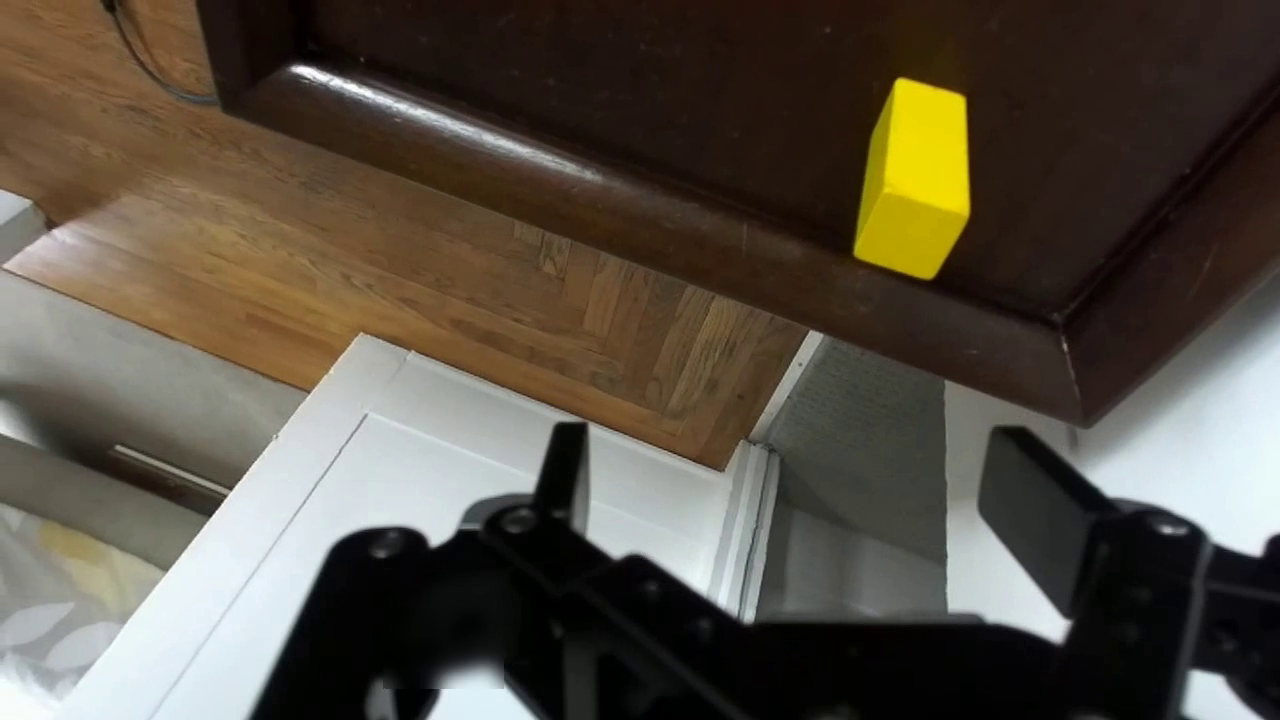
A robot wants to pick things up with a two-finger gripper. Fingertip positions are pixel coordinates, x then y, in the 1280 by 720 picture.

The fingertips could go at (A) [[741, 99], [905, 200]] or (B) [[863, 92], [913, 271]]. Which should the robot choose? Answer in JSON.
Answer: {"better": "B", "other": "finger_hits_object"}

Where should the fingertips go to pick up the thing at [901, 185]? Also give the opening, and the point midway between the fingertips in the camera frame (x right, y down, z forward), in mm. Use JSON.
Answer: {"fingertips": [[839, 165], [983, 206]], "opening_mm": 50, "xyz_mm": [90, -60, 247]}

